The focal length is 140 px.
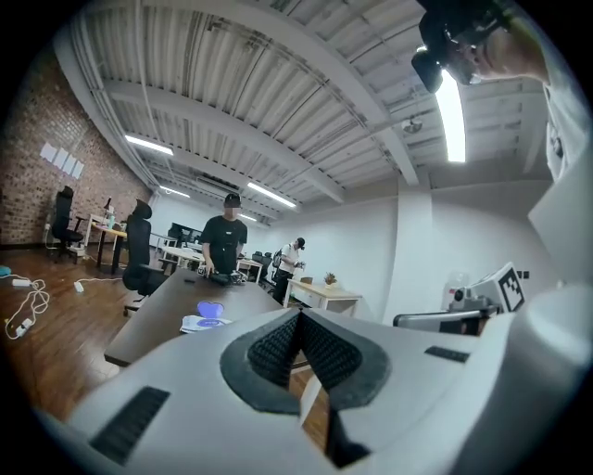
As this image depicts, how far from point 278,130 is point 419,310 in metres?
3.428

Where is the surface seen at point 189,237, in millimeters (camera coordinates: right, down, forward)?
(-4491, -41, 4940)

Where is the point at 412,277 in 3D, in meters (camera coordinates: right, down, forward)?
(1.625, 0.566, 1.625)

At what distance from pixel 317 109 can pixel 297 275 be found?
374.4cm

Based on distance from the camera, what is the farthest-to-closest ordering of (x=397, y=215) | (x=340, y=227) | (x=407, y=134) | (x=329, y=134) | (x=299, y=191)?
(x=299, y=191)
(x=340, y=227)
(x=397, y=215)
(x=329, y=134)
(x=407, y=134)

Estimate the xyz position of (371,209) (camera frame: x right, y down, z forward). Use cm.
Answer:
(147.7, -58.6, 262.8)

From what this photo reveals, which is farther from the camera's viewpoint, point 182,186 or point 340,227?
point 182,186

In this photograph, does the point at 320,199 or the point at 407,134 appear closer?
the point at 407,134

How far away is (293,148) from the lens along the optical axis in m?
2.328

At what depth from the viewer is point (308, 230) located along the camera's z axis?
407.3 centimetres

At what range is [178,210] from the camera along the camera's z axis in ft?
15.069

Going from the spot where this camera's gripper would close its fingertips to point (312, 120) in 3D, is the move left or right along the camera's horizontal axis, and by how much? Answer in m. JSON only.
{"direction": "right", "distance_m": 0.200}

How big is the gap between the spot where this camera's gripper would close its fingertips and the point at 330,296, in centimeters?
192.0

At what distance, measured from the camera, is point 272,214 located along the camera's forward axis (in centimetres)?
567.4

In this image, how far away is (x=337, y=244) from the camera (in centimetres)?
312.6

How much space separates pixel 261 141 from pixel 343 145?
4.423 feet

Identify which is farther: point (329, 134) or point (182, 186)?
point (182, 186)

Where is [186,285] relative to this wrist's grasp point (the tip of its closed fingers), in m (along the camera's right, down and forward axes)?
(-0.757, 0.264, 0.659)

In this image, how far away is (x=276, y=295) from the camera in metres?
2.803

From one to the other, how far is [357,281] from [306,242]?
187.9 centimetres

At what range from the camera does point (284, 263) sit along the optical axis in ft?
9.064

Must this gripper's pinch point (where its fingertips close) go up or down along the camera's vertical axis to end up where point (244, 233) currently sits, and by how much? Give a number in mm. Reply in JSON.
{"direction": "up", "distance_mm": 106}

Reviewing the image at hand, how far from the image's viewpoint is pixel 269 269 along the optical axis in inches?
202.39

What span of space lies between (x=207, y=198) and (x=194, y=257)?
4.081m

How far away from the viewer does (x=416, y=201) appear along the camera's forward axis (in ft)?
5.835

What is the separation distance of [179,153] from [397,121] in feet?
14.391

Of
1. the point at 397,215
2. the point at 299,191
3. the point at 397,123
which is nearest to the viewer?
the point at 397,123
